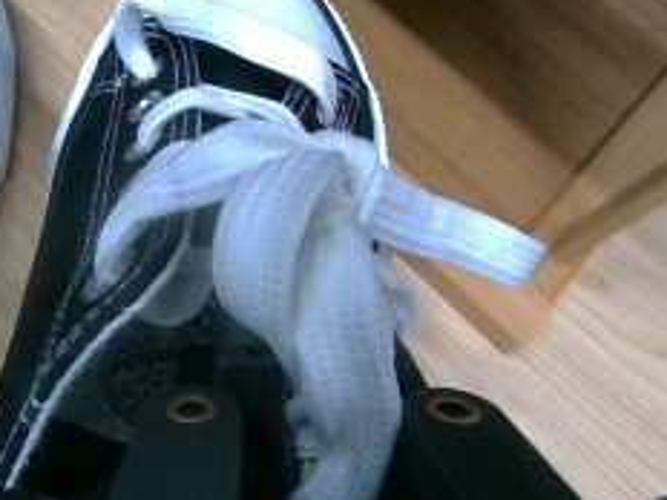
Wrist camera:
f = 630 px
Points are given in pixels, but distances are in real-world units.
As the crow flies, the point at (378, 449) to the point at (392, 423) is 0.004 meters.
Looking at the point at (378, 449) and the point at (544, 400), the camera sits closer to the point at (378, 449).
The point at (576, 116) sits 0.266 meters from the camera.
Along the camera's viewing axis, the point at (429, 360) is 0.201 meters out.
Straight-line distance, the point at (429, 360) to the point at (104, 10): 0.164 meters.
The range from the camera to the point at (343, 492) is 0.076 meters.
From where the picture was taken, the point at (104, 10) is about 0.217 meters away.
